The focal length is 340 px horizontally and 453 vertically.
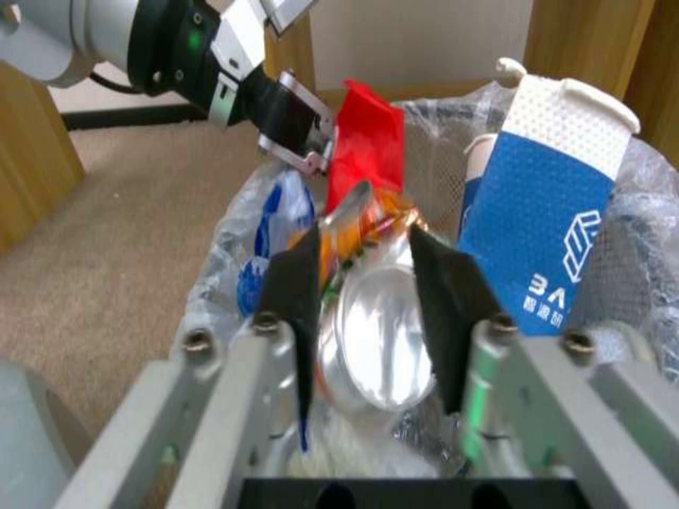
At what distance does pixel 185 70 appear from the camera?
21.2 cm

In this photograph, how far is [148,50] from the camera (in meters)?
0.20
